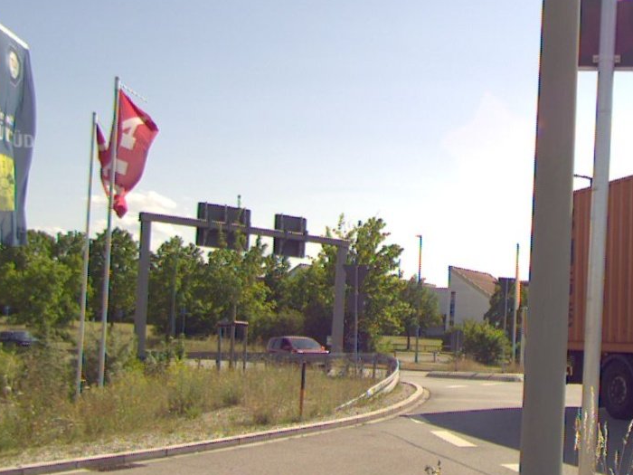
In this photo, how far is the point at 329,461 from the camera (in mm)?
8857

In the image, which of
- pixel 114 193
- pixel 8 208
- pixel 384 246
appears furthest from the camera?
pixel 384 246

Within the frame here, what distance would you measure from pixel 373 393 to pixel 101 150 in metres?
9.71

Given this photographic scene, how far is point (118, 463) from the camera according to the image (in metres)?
8.72

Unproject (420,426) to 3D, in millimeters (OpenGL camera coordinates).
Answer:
(1392, -2440, -11761)

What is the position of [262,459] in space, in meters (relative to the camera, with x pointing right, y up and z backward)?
(-0.54, -2.14, -8.92)

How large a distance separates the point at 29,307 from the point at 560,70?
2893 centimetres

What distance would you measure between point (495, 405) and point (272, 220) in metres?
33.2

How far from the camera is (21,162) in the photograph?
18.7 metres

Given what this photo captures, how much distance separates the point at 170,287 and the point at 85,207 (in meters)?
49.5

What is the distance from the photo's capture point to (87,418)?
490 inches

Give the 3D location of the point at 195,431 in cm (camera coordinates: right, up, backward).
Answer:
(-141, -220, -1051)

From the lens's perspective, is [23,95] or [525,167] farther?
[23,95]

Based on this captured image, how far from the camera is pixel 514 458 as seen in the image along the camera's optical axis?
9.02 m

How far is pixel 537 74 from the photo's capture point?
10.3 ft

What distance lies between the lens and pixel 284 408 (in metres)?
13.4

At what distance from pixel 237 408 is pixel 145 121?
1045cm

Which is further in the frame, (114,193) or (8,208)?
(114,193)

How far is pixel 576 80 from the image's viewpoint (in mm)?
3120

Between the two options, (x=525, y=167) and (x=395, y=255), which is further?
(x=395, y=255)

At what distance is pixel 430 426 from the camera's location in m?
11.7

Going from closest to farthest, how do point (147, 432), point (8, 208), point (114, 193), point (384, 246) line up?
point (147, 432), point (8, 208), point (114, 193), point (384, 246)

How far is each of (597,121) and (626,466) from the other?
18.0 feet
